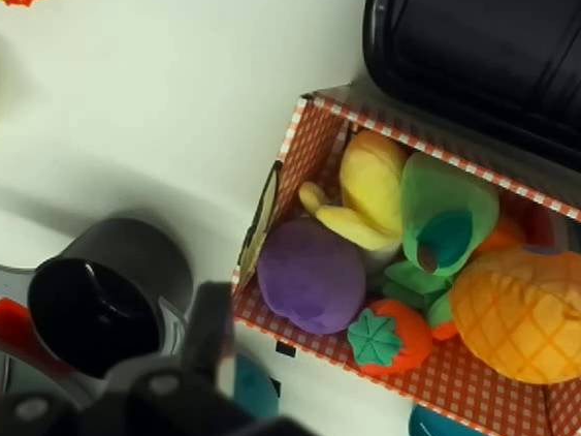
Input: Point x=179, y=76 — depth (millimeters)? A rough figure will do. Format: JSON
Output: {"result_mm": 560}
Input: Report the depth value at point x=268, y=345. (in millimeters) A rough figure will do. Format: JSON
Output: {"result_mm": 664}
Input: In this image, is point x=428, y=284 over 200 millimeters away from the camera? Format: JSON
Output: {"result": true}
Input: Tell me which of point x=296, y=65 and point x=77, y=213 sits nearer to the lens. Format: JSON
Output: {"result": "point x=296, y=65"}
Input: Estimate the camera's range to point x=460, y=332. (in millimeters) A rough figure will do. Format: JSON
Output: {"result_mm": 482}
